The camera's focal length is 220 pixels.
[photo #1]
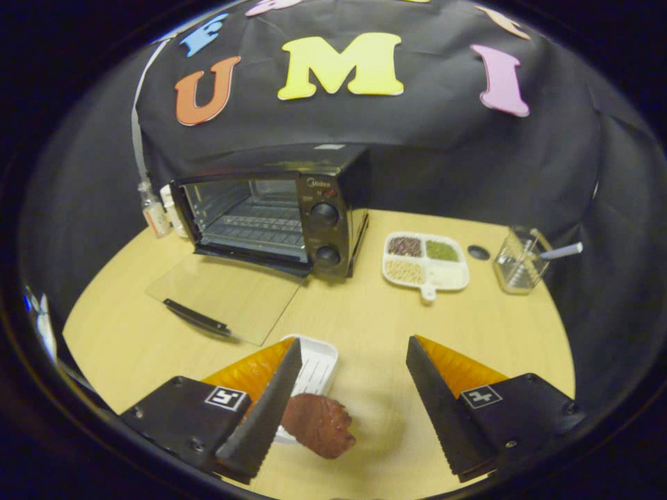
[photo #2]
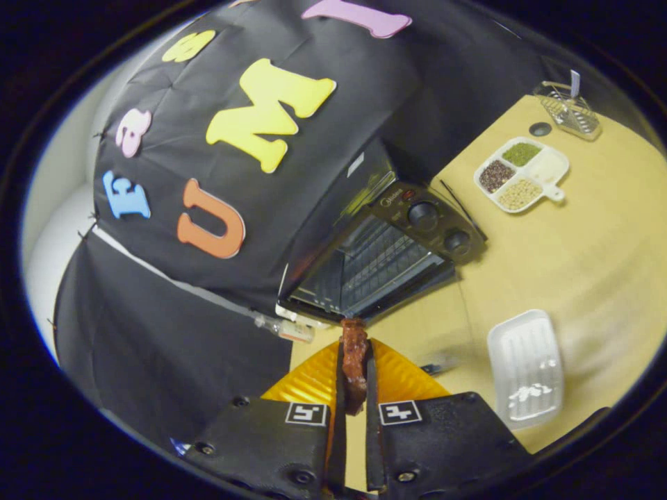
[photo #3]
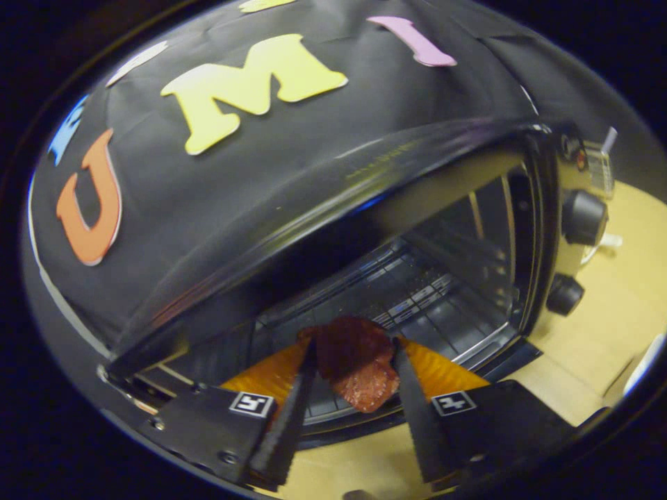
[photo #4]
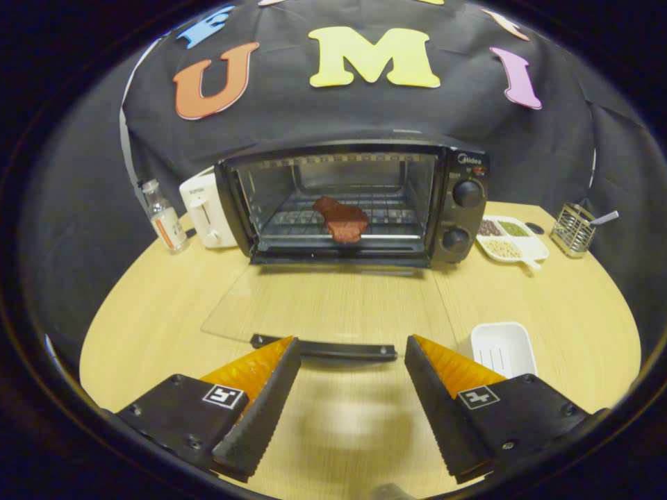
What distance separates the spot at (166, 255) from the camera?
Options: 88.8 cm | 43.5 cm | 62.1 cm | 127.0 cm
43.5 cm
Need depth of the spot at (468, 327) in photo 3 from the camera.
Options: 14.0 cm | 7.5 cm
14.0 cm
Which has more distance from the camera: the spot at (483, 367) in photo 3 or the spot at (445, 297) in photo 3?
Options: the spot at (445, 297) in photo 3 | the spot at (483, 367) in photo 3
the spot at (445, 297) in photo 3
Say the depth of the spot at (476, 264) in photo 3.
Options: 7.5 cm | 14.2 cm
14.2 cm
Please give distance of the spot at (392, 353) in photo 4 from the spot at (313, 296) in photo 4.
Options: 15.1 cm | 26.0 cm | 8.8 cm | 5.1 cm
15.1 cm
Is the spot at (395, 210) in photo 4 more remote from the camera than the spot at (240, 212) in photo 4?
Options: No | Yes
Yes
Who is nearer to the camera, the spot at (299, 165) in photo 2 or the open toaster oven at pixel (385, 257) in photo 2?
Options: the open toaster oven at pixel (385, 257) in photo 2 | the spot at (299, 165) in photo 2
the open toaster oven at pixel (385, 257) in photo 2
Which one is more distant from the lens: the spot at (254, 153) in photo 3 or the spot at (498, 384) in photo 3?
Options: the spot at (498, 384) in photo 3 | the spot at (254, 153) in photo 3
the spot at (254, 153) in photo 3
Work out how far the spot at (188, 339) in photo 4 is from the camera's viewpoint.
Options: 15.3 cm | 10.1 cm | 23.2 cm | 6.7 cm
23.2 cm
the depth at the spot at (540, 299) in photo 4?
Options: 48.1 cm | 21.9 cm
21.9 cm
